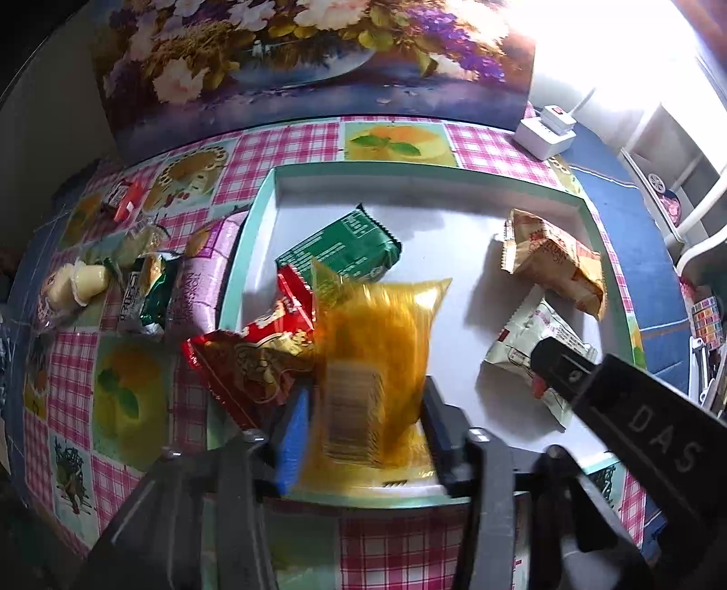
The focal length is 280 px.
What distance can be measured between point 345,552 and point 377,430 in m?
0.11

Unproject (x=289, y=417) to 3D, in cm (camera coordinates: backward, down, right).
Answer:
(-8.6, 3.5, -2.4)

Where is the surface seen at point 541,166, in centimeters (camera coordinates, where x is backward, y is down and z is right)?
(-24.5, -17.1, 21.0)

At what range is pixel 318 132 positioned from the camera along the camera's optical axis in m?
0.26

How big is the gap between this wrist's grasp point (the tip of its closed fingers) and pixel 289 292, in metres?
0.06

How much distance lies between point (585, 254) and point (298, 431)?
0.22 m

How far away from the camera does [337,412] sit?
0.11 metres

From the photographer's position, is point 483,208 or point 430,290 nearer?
point 430,290

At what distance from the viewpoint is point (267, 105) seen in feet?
0.83

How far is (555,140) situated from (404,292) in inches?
12.14

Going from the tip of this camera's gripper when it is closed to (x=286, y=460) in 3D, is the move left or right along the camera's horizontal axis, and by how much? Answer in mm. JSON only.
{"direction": "left", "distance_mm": 22}

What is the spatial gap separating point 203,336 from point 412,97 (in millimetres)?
322

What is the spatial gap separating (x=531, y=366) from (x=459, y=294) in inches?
3.34

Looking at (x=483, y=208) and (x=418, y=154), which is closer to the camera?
(x=483, y=208)

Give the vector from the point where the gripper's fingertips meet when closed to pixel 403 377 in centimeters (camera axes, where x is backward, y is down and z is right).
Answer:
(2.5, -0.9, 1.6)

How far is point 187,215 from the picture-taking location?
225mm

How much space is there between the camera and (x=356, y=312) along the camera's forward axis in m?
0.11

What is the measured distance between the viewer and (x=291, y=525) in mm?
135

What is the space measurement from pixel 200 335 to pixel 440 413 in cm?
13.8

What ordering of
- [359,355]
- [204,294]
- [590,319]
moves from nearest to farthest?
[359,355], [204,294], [590,319]

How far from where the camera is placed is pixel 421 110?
0.26 meters

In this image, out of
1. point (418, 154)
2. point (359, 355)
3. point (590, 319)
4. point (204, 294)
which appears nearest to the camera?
point (359, 355)

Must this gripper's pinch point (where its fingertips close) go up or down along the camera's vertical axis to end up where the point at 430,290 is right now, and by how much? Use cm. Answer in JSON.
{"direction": "up", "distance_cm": 4.4}

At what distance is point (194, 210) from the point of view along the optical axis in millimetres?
226

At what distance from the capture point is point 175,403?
163 mm

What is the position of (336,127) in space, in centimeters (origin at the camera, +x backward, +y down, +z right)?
(-26.3, -20.7, -2.9)
